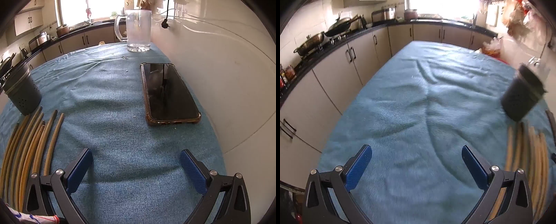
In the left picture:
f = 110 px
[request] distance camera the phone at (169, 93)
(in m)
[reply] 0.163 meters
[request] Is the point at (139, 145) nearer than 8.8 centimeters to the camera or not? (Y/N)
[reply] N
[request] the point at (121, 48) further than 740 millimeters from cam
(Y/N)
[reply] N
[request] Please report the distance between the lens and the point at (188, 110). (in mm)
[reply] 142 millimeters
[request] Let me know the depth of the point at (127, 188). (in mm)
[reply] 93 millimeters
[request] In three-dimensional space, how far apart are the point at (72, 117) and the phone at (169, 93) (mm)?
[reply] 160 millimeters
